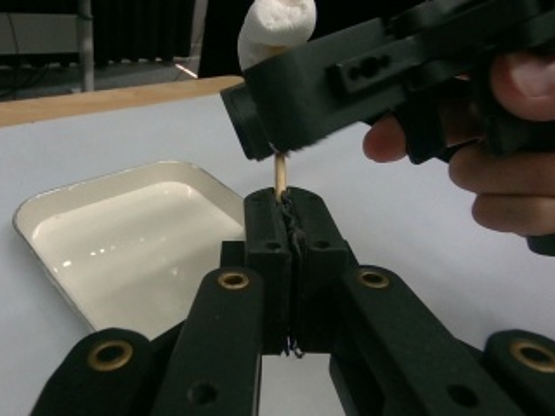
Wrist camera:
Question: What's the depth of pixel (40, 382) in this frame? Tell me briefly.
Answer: Maybe 16.9 centimetres.

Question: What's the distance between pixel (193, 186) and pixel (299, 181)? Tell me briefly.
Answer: Best guess: 11.4 centimetres.

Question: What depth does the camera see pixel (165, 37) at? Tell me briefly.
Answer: Around 226.2 centimetres.

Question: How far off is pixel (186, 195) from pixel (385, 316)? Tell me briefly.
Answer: The distance is about 27.0 centimetres.

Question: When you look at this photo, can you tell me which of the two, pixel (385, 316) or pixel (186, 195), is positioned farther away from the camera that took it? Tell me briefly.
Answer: It's pixel (186, 195).

